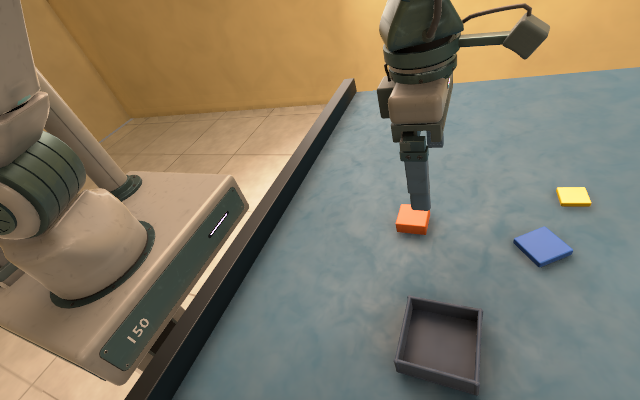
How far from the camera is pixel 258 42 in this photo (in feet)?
8.92

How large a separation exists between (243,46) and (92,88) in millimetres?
2098

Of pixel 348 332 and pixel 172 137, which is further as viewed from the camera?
pixel 172 137

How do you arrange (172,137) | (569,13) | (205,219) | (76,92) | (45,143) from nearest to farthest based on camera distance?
(45,143) → (205,219) → (569,13) → (172,137) → (76,92)

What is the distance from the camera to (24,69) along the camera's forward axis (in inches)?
13.03

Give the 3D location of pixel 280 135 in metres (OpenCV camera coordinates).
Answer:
(-0.327, -0.533, 2.694)

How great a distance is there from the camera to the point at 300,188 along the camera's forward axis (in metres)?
0.65

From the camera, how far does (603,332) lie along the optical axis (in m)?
0.33

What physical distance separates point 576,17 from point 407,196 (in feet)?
7.04

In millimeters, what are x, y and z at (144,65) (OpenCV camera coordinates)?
(-1817, -1392, 3374)

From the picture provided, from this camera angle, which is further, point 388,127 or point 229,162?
point 229,162

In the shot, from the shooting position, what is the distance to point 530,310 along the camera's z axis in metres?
0.37

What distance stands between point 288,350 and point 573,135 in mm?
576

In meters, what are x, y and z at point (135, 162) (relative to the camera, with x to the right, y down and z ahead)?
(-1.739, -0.353, 3.072)

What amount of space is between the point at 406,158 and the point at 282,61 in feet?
8.94

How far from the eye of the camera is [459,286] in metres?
0.41

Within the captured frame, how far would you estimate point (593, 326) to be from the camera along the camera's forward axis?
0.34m

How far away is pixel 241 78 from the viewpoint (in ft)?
9.97

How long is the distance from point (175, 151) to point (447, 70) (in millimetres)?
3099

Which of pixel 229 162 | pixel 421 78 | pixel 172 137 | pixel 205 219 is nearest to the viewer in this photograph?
pixel 421 78

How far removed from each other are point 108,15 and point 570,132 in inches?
152.56

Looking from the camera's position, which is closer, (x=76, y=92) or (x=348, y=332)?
(x=348, y=332)

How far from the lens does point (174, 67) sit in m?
3.24
